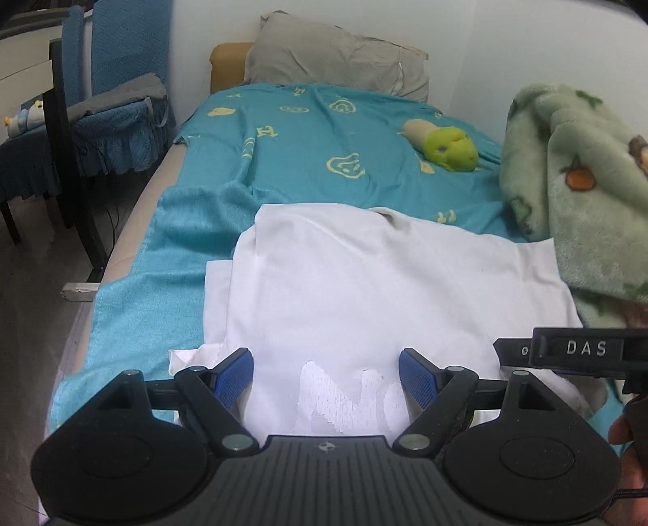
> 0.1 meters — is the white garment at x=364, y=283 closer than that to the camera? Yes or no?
No
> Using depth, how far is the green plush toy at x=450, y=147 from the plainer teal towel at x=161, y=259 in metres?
0.565
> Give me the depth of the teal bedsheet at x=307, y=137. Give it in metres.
0.551
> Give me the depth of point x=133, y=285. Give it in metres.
0.228
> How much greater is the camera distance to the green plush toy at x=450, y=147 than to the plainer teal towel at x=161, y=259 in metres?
0.282
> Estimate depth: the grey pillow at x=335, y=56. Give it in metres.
0.843
